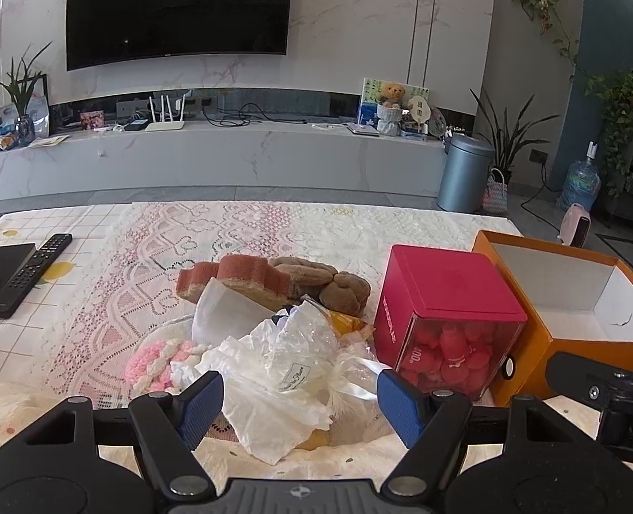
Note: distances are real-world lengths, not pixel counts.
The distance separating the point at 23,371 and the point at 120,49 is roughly 1805 mm.
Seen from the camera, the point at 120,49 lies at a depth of 1483 mm.
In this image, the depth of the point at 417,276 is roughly 330 mm.
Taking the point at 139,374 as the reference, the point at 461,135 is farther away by 1449 mm.
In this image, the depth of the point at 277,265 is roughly 432 mm.
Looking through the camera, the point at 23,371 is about 303 mm away.
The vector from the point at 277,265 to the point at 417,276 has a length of 171 mm.
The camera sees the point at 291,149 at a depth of 1750 mm.
